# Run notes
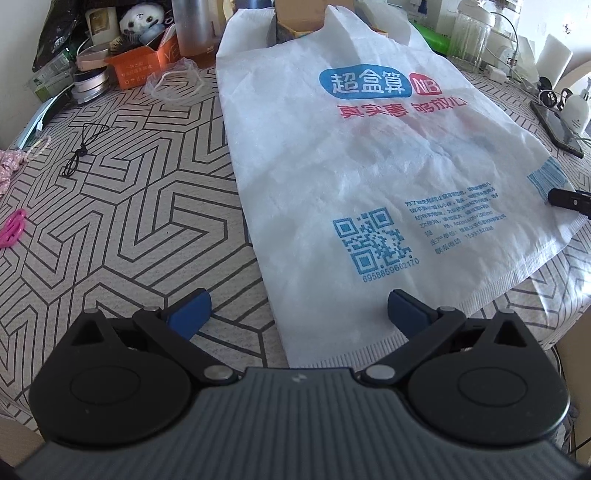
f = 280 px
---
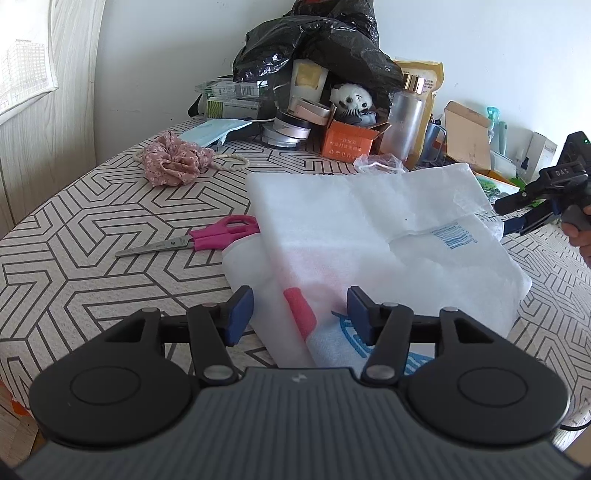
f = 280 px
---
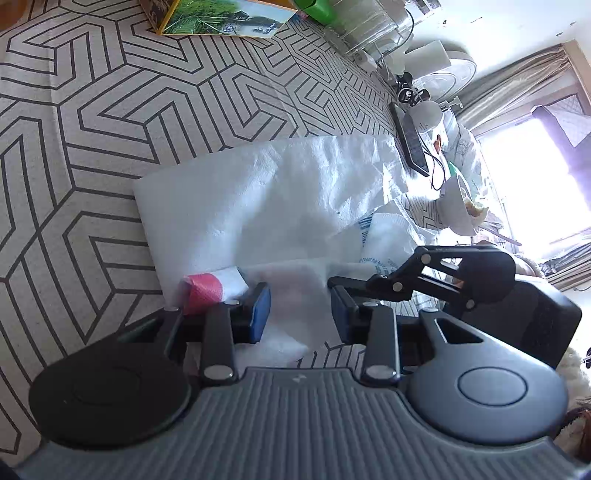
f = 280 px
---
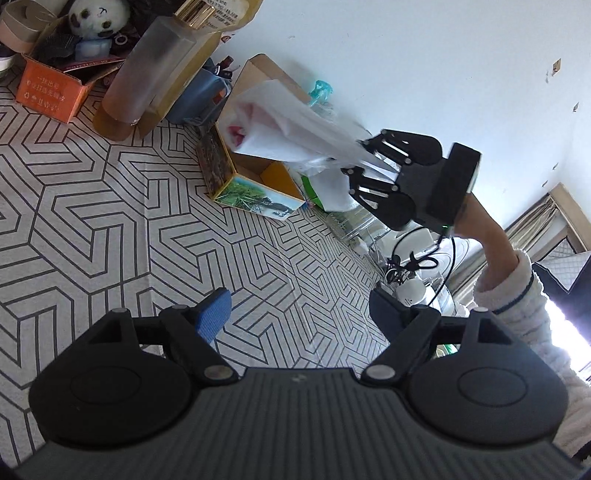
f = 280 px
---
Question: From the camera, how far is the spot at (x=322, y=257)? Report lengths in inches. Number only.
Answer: 20.3

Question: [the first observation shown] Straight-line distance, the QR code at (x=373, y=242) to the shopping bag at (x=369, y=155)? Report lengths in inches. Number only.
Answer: 3.4

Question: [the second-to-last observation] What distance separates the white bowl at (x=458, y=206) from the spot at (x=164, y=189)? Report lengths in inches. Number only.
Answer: 20.3

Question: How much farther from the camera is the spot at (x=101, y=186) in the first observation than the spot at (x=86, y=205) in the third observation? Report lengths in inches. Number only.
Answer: 3.8

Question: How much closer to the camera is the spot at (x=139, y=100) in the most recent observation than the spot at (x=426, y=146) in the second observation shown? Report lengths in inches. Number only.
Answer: 12.1

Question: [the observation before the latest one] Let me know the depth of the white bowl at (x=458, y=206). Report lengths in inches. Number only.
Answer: 18.8

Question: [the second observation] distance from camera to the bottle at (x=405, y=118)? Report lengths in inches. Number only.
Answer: 17.2

